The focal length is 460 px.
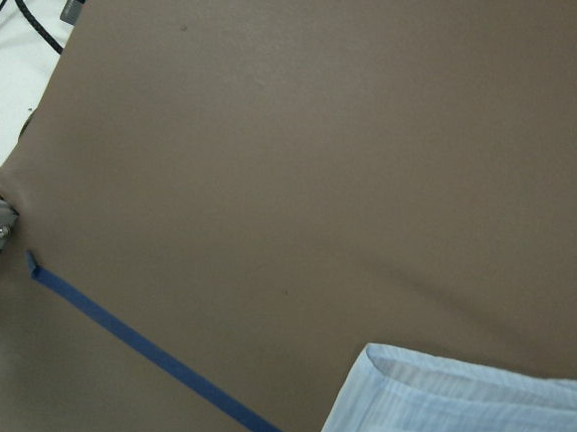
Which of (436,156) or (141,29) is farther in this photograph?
(141,29)

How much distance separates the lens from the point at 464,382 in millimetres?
231

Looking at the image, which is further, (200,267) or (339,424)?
(200,267)

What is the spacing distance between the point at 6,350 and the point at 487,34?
35.6 cm

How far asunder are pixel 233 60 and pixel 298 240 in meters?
0.12

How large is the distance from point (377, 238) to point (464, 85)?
0.304ft

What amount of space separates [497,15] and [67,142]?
273 millimetres

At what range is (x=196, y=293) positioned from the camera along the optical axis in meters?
0.28

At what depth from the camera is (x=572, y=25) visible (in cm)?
22.4

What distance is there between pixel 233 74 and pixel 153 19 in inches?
2.75

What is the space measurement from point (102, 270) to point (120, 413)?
0.09 metres

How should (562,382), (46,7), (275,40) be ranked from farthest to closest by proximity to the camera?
(46,7) > (275,40) > (562,382)

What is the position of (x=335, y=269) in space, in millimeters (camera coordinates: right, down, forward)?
(26, 30, 254)

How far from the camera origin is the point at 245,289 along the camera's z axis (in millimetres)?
268

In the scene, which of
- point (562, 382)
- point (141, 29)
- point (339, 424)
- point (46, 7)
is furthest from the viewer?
point (46, 7)

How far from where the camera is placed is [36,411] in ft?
1.00

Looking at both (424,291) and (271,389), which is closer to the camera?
(424,291)

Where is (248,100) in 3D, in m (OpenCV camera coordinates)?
(-0.024, -0.069, 0.276)

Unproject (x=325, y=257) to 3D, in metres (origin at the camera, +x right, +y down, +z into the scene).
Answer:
(0.021, 0.023, 0.256)

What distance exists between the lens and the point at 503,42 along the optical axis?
0.23 meters

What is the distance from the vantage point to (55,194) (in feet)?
1.02

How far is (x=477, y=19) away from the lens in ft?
0.79

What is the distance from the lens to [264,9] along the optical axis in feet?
0.91
